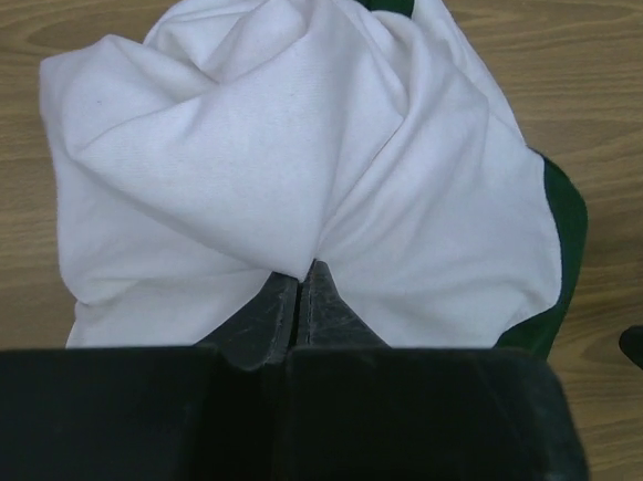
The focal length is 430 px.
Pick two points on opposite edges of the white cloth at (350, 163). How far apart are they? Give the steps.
Real size ≈ 20.3 cm
Edges: (59, 197), (524, 143)
Size in the image = √((524 − 59)² + (197 − 143)²) = 468 px
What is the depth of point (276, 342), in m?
0.08
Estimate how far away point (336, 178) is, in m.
0.15
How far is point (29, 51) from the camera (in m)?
0.23
